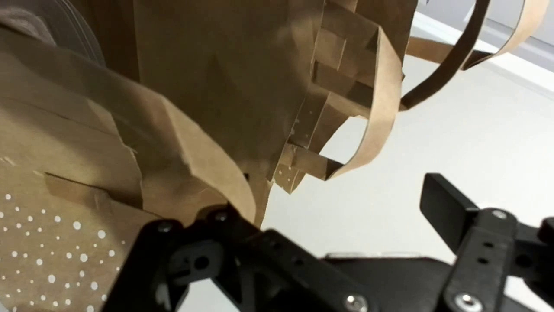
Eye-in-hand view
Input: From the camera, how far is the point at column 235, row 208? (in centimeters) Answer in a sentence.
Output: I'd estimate 12.4 centimeters.
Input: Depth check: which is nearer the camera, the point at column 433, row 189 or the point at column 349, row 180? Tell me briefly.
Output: Should be the point at column 433, row 189.
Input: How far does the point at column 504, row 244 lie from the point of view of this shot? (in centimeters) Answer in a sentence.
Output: I'd say 9.2 centimeters.
